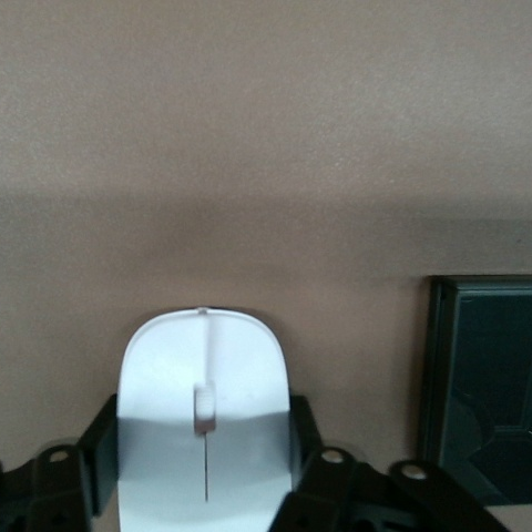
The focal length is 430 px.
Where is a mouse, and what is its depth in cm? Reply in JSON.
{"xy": [203, 409], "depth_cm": 13.8}
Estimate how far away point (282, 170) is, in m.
0.141
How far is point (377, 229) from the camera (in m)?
0.147
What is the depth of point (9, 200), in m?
0.135
